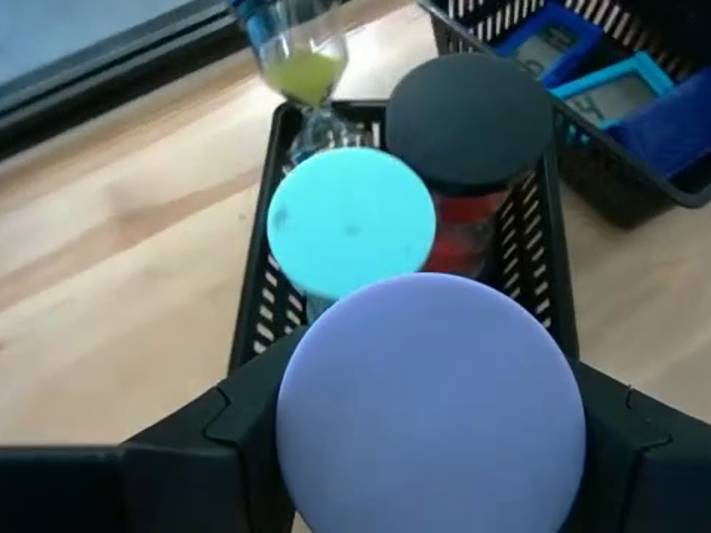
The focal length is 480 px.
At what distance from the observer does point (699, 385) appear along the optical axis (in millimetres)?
195

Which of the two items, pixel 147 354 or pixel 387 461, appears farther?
pixel 147 354

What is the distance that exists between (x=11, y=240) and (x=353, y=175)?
22.7 centimetres

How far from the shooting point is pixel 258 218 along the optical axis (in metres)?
0.186

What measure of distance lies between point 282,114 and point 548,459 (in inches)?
6.90

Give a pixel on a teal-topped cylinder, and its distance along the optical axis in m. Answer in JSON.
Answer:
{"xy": [351, 222], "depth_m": 0.124}

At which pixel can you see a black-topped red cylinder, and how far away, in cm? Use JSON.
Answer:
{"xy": [471, 122], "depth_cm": 13.3}

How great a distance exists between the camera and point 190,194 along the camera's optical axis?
261mm

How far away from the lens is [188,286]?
237 mm

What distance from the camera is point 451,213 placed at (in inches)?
5.42

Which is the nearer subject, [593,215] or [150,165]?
[593,215]

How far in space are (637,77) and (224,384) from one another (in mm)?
263

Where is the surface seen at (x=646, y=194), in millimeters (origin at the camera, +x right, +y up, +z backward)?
(114, 28, -186)

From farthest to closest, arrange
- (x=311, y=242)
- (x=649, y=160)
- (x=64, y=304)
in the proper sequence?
(x=64, y=304) > (x=649, y=160) > (x=311, y=242)

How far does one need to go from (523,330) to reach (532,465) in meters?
0.018

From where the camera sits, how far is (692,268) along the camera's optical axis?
21.6cm

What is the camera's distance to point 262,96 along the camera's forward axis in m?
0.284

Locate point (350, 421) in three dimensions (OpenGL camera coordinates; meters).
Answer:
(-0.001, -0.022, -0.067)

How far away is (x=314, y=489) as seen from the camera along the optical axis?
0.066 meters
